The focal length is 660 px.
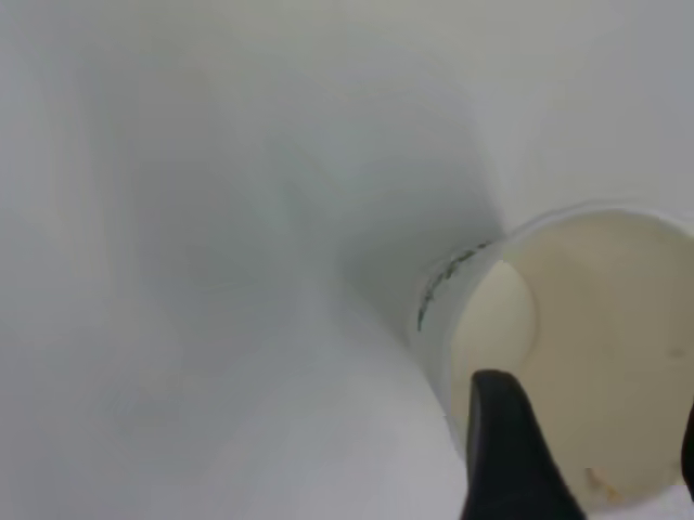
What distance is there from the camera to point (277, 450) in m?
0.299

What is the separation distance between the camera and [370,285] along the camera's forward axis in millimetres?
303

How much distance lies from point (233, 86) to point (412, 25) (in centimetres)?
8.5

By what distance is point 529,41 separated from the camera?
0.308 metres

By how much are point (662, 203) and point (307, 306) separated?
0.176 metres

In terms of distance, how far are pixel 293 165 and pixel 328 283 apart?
0.181ft

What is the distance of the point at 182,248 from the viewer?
29.0 cm

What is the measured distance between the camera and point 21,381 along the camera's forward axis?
0.282 m

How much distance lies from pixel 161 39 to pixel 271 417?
0.561 ft

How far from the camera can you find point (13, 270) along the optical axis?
0.280m

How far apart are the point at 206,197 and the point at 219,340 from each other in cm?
6.3

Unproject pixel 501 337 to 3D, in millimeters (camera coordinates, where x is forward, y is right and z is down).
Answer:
(298, 66, 31)

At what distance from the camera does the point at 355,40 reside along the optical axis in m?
0.296

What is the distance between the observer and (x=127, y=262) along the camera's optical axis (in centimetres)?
28.7

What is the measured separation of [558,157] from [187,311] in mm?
185

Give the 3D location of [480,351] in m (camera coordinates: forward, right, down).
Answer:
(0.299, 0.057, 0.038)

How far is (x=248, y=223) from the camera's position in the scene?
11.56 inches

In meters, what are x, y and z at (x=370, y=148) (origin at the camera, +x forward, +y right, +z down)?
(0.300, 0.007, -0.054)
